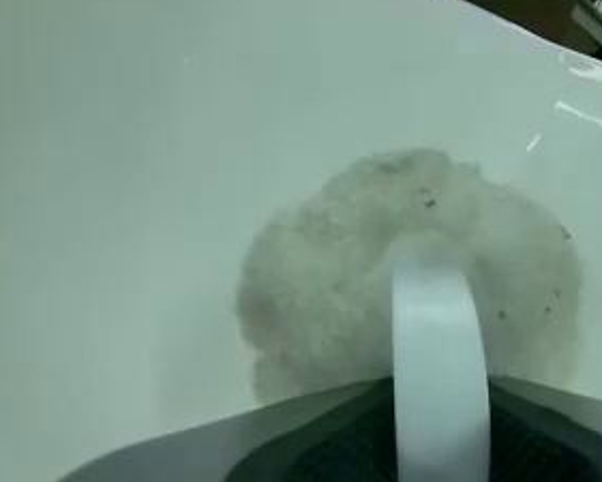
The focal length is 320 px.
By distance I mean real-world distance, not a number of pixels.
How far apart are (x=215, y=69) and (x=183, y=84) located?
21mm

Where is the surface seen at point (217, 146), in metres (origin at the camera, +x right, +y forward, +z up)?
(-0.055, 0.215, 0.059)

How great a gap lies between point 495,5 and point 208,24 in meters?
0.918

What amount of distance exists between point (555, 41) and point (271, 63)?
2.677ft

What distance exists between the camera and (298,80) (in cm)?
21.0

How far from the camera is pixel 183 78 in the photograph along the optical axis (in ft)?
0.624

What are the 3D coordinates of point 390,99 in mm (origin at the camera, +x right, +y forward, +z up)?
(67, 244, 116)

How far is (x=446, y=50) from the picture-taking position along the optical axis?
243 millimetres

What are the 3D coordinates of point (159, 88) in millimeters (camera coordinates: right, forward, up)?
(-87, 188, 86)

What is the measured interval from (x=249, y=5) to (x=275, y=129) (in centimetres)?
8.0

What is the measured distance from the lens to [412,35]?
0.226 metres

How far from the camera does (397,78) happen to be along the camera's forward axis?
23.8cm

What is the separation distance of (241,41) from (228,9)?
0.071 ft

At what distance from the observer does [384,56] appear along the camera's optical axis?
0.225m

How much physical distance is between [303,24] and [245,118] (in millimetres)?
72

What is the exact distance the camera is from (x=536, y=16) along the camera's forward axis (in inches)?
22.48

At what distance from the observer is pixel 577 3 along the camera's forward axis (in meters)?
0.479

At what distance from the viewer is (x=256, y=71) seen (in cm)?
19.8
